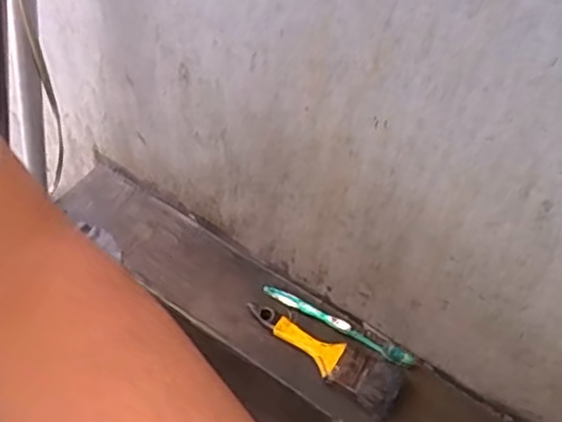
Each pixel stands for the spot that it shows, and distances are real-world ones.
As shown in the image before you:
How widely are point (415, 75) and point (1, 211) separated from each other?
29.5 centimetres

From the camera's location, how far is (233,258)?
77.1 cm

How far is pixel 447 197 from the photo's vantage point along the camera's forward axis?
1.666 feet

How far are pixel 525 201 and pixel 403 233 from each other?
0.13m

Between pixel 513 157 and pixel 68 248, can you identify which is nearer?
pixel 68 248

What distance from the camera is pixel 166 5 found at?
543mm

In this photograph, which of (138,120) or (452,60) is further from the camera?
(138,120)

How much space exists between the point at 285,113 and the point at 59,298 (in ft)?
1.05

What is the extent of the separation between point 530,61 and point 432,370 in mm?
406

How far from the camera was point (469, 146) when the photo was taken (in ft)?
1.52

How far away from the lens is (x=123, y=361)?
0.919 feet

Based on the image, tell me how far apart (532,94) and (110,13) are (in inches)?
15.48

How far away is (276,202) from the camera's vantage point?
2.157 feet

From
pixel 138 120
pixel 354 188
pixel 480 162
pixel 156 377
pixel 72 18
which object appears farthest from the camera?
pixel 138 120

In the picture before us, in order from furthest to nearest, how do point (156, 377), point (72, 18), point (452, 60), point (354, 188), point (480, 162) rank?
1. point (72, 18)
2. point (354, 188)
3. point (480, 162)
4. point (452, 60)
5. point (156, 377)

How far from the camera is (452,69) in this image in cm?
42.5

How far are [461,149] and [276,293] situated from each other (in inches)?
13.29

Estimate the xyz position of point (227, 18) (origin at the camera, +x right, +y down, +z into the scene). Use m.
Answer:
(-0.044, -0.157, 0.510)

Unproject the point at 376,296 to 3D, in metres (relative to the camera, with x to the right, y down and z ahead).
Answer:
(0.101, 0.090, 0.672)

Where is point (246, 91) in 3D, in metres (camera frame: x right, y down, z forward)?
(-0.031, -0.107, 0.563)

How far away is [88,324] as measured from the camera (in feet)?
0.92

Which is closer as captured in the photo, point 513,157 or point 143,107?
point 513,157

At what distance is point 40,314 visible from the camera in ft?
0.90
